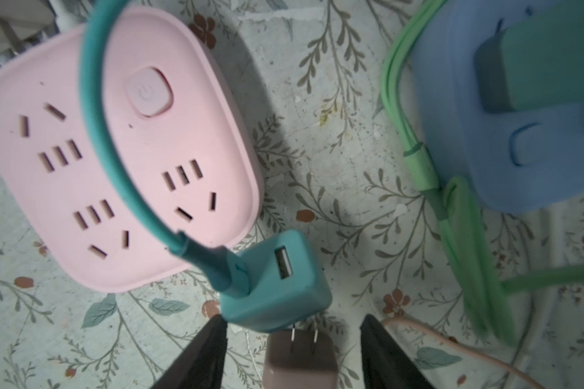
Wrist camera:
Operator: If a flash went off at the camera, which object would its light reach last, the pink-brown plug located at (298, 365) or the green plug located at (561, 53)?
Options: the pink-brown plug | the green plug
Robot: the pink-brown plug
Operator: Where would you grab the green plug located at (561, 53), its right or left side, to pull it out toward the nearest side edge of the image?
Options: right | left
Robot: right
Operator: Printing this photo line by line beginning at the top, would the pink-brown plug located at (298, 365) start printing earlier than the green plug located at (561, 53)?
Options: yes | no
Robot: no
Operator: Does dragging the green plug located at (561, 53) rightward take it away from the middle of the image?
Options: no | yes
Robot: yes
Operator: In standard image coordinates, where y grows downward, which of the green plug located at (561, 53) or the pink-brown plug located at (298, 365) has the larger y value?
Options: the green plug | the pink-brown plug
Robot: the pink-brown plug
